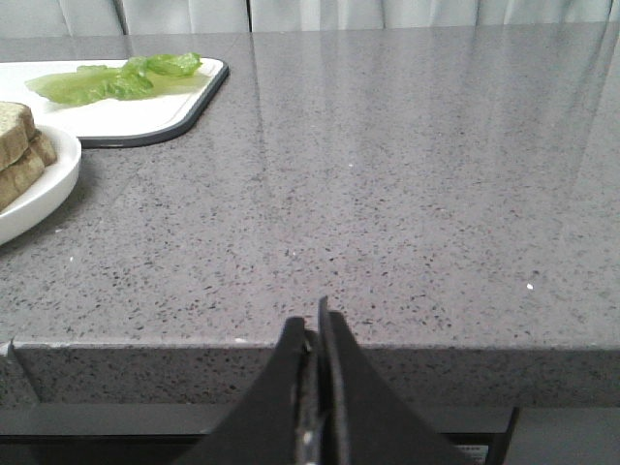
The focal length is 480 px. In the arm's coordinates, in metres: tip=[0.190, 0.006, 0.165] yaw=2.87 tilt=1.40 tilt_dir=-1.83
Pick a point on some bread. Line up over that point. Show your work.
Bread: pixel (26, 150)
Going straight down, the gripper lands: below the image
Offset right in the image ≈ -0.189 m
Offset up in the image ≈ 0.208 m
Image right, in the arm's axes = (cos(yaw), sin(yaw)) = (cos(2.87), sin(2.87)) = (-0.963, 0.268)
Image up, in the arm's axes = (-sin(yaw), cos(yaw)) = (-0.268, -0.963)
Move = offset right * image right + offset up * image up = -0.189 * (-0.963, 0.268) + 0.208 * (-0.268, -0.963) = (0.126, -0.251) m
Goal = tip + move = (0.190, 0.006) + (0.126, -0.251) = (0.316, -0.245) m
Length of the move = sqrt(0.126^2 + (-0.251)^2) = 0.281 m
Lined up already (within 0.02 m)? 0.281 >= 0.02, so no
